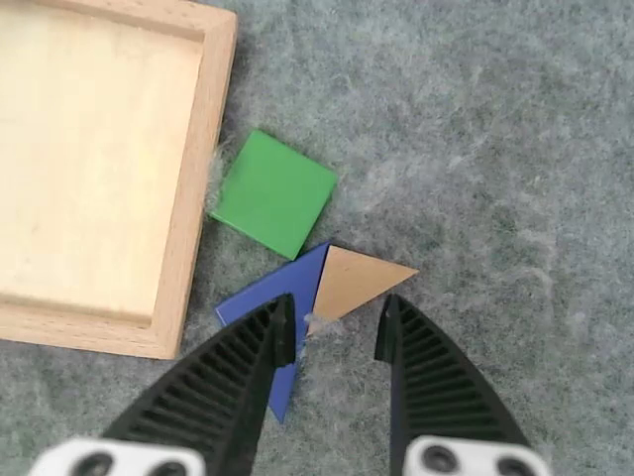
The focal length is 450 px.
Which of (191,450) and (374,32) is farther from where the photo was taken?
(374,32)

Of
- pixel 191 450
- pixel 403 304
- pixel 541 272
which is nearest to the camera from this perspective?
pixel 191 450

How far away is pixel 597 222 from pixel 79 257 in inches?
7.98

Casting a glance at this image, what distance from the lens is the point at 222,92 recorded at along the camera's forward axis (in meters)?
0.160

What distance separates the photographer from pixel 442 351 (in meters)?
0.108

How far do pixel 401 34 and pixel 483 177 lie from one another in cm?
6.5

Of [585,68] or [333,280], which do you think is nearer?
[333,280]

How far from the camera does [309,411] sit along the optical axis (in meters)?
0.165

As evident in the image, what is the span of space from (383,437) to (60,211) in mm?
144

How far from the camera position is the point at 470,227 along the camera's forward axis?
179 millimetres

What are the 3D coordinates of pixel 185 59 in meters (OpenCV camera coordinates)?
(-0.052, -0.066, 0.166)

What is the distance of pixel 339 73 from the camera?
171 millimetres

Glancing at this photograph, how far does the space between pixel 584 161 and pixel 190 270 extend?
0.164m

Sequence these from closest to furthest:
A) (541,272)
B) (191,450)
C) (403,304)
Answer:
1. (191,450)
2. (403,304)
3. (541,272)

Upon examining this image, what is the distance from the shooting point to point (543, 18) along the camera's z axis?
0.185m

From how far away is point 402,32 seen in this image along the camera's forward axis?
0.572 feet

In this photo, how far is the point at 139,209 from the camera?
162mm

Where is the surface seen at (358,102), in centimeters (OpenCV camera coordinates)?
(1.2, -5.2, 17.2)

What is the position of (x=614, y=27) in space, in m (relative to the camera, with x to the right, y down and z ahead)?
(0.125, -0.091, 0.192)

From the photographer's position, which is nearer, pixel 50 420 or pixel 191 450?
pixel 191 450

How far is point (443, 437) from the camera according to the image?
0.082 metres

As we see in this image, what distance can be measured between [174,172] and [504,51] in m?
0.139

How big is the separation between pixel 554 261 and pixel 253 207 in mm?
124
